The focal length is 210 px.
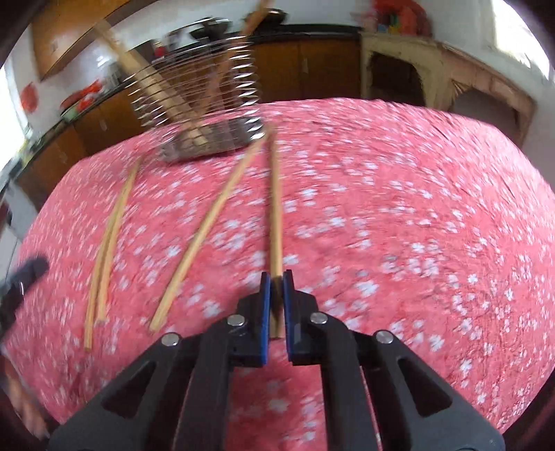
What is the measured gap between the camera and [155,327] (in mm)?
116

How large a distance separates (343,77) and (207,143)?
129.5 centimetres

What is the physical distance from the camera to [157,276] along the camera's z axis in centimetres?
14.2

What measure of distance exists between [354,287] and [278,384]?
7.3cm

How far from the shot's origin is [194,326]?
0.117m

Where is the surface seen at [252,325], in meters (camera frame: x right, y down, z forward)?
(-0.010, 0.040, 0.078)

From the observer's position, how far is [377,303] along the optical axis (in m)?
0.113

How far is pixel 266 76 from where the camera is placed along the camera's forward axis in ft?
3.515

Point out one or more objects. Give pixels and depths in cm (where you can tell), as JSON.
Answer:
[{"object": "holder", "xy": [204, 111]}, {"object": "loose chopstick", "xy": [207, 229], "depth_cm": 16.5}]

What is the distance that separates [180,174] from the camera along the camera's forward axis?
224 millimetres

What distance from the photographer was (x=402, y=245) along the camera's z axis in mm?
136

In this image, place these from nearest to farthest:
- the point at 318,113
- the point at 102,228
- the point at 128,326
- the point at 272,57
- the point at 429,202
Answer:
the point at 128,326 < the point at 429,202 < the point at 102,228 < the point at 318,113 < the point at 272,57

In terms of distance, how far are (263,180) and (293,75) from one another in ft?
4.090

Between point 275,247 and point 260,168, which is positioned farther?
point 260,168

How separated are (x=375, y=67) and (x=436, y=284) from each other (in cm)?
136.0

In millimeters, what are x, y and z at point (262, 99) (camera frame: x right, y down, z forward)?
(-95, -814, 1193)

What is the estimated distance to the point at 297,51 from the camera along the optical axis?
0.943 meters

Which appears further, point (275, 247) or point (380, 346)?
point (275, 247)
